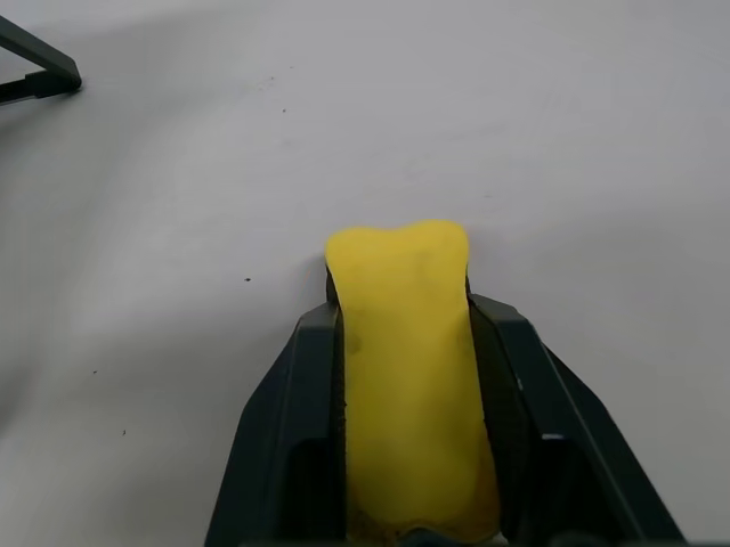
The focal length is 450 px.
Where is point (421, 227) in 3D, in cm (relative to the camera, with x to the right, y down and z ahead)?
(1.5, -1.1, 10.7)

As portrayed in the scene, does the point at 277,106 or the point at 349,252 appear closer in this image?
the point at 349,252

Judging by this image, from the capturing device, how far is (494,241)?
122 millimetres

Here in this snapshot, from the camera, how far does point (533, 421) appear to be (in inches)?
2.43

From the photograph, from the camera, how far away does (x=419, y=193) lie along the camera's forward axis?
13.3 centimetres

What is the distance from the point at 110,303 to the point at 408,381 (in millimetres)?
85

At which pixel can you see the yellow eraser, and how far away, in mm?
(410, 364), 86 mm

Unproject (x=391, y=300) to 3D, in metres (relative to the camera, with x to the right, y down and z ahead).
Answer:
(0.007, 0.006, 0.095)

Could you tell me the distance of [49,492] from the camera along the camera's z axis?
93mm

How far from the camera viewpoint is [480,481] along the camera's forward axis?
74mm

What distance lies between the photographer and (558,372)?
0.068 meters

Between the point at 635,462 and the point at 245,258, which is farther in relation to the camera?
the point at 245,258

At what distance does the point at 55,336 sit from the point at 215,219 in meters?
0.052

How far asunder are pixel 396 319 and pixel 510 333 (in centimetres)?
2.5

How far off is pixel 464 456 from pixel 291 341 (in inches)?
1.41

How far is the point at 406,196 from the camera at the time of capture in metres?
0.133

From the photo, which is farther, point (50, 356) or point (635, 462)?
point (50, 356)

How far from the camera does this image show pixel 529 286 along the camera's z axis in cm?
11.5
